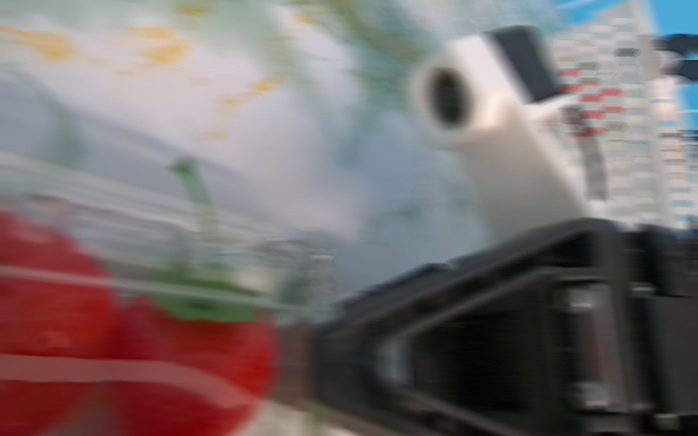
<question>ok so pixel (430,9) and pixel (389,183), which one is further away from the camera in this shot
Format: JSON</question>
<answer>{"estimate": "pixel (430,9)"}</answer>
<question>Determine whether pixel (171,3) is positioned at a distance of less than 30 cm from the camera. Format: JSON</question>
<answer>{"estimate": true}</answer>
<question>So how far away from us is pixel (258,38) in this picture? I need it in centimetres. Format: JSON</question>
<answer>{"estimate_cm": 18.2}</answer>
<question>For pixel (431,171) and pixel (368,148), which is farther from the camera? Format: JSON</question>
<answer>{"estimate": "pixel (431,171)"}</answer>
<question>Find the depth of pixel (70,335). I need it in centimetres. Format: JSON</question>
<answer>{"estimate_cm": 10.5}</answer>
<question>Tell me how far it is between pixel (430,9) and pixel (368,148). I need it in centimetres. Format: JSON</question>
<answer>{"estimate_cm": 11.6}</answer>
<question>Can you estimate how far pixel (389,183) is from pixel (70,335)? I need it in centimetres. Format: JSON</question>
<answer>{"estimate_cm": 15.6}</answer>
